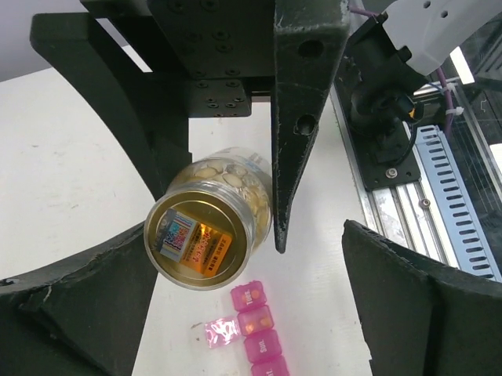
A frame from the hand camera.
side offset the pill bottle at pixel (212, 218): 1.4 centimetres to the left
